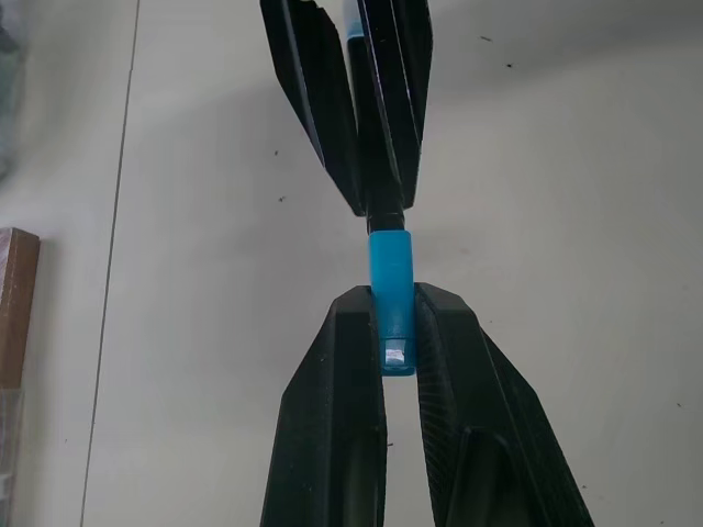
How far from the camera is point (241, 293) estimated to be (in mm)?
193

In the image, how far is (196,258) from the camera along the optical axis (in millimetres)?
208

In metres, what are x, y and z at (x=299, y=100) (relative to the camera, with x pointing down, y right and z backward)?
(-0.039, -0.012, -0.102)

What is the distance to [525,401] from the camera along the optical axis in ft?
0.221

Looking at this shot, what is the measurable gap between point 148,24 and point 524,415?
31.9 centimetres

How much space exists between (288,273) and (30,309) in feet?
0.503

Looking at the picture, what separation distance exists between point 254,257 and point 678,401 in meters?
0.167

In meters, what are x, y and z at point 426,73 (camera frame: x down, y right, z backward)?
(-0.046, 0.018, -0.102)

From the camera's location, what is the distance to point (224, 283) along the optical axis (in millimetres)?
197

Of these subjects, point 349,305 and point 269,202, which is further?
point 269,202

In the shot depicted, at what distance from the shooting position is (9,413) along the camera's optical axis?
20.7 centimetres

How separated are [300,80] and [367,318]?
5.9 cm

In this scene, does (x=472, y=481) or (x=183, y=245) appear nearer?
(x=472, y=481)

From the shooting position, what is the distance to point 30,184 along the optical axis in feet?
0.851

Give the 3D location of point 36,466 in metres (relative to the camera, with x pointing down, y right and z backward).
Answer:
(0.094, -0.147, -0.199)

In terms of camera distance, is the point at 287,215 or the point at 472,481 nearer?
the point at 472,481

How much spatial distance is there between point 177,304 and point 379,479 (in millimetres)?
166

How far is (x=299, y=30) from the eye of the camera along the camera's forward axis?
9.8cm

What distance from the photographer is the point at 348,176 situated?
0.342 feet

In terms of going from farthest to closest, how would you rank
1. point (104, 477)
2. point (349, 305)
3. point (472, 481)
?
point (104, 477), point (349, 305), point (472, 481)

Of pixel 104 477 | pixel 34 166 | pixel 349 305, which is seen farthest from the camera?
pixel 34 166

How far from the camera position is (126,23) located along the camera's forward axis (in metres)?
0.284

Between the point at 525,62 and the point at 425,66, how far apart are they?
111mm
